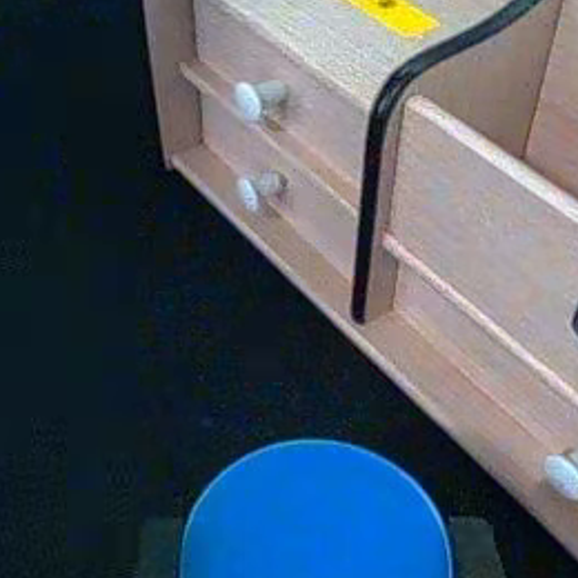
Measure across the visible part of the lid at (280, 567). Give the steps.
Physical size ≈ 4.7 cm
Endpoints: (181, 567), (450, 567)
Size in pixels = 450 - 181 = 269 px
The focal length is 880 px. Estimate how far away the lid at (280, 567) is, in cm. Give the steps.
Depth = focal length · physical size / size in pixels = 880 · 4.7 / 269 = 15.4 cm
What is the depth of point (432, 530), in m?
0.16
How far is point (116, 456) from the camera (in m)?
0.25
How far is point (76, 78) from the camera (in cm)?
38.4
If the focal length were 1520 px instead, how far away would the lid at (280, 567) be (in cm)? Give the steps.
Depth = focal length · physical size / size in pixels = 1520 · 4.7 / 269 = 26.6 cm
